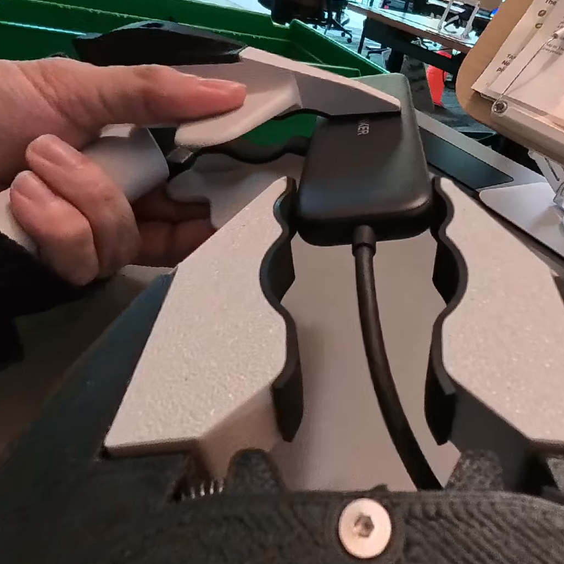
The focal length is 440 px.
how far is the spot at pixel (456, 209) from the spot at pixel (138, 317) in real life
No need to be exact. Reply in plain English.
Close to 8 centimetres.

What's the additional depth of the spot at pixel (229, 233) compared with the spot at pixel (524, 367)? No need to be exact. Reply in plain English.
4 centimetres, approximately.

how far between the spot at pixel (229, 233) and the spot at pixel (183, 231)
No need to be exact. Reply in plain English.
I get 9 centimetres.

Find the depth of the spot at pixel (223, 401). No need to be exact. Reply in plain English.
Approximately 7 centimetres.

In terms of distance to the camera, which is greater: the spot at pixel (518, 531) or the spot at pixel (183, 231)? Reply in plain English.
Probably the spot at pixel (183, 231).

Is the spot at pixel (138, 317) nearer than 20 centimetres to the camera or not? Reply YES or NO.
YES.

